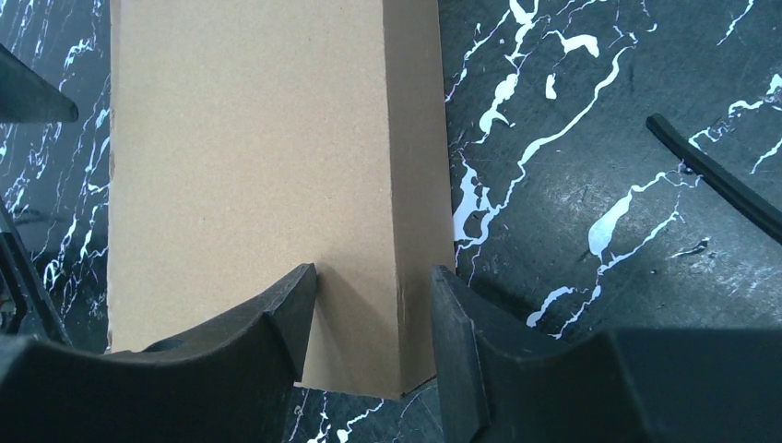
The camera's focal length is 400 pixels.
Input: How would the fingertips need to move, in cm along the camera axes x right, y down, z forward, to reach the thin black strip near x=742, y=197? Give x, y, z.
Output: 12.8, -2.7, -1.3
